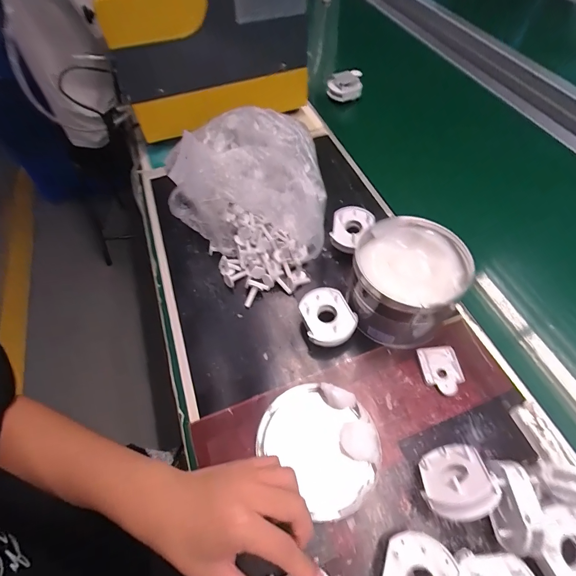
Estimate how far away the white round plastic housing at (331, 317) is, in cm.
44.0
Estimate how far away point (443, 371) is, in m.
0.409
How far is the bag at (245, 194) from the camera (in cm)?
51.4
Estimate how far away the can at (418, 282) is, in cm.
43.0
